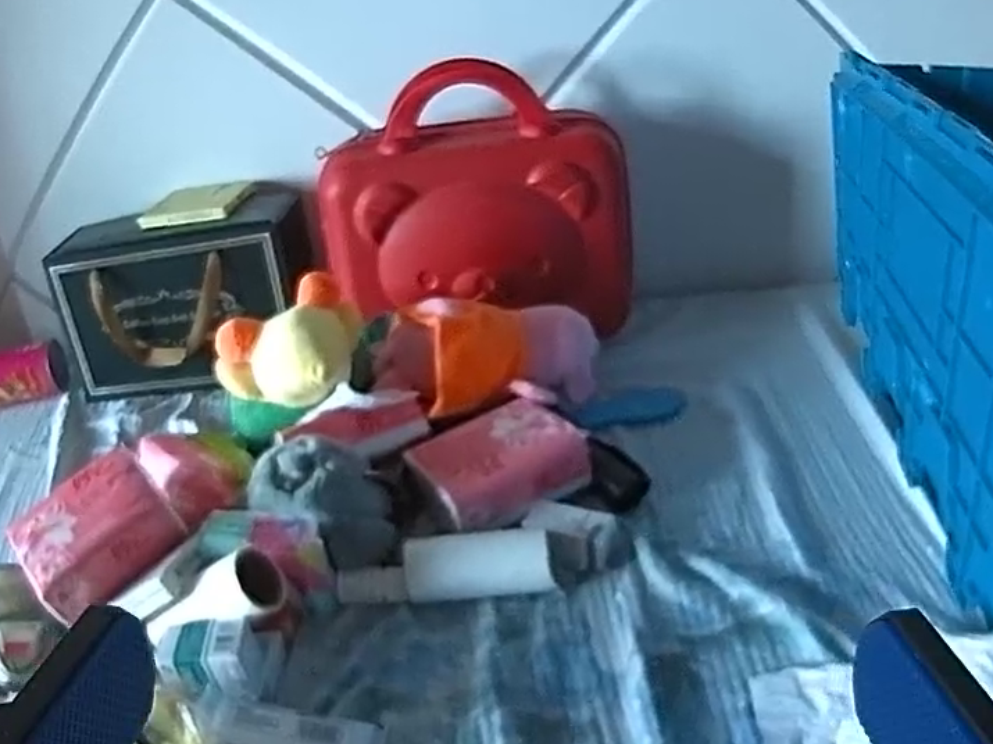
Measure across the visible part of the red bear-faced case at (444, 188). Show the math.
True size ≈ 29.2 cm
Endpoints: (318, 177), (628, 204)
Size in the image = √((628 − 318)² + (204 − 177)²) = 311 px
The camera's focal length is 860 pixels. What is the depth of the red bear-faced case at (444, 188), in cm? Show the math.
Depth = focal length × true size ÷ size in the image = 860 × 29.2 ÷ 311 = 80.7 cm
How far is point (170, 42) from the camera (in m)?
0.842
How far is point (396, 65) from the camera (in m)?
0.870
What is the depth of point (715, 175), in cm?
93.6
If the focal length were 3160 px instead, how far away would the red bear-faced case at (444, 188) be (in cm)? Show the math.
Depth = focal length × true size ÷ size in the image = 3160 × 29.2 ÷ 311 = 296.7 cm
